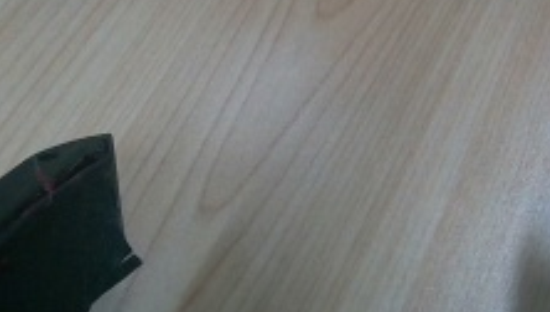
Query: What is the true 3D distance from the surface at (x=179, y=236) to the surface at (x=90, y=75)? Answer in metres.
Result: Somewhere around 0.051 metres.
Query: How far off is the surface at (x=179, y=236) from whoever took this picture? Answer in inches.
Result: Looks like 4.7 inches.
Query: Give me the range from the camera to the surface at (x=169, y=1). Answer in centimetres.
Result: Close to 14.9 centimetres.
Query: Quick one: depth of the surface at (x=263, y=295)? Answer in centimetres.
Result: Roughly 11.2 centimetres from the viewpoint.
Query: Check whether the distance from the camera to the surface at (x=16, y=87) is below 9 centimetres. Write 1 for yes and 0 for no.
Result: 0
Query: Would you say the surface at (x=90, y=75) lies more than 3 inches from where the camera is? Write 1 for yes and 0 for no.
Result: 1
